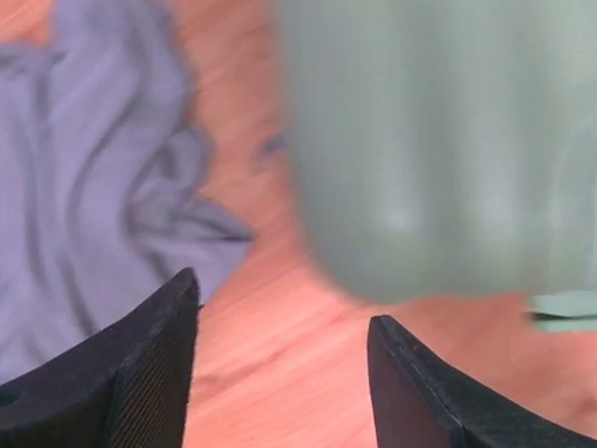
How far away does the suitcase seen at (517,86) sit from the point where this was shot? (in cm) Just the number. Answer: 17.8
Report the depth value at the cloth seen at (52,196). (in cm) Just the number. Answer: 40.6
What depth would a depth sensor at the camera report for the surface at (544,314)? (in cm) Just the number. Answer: 24.2
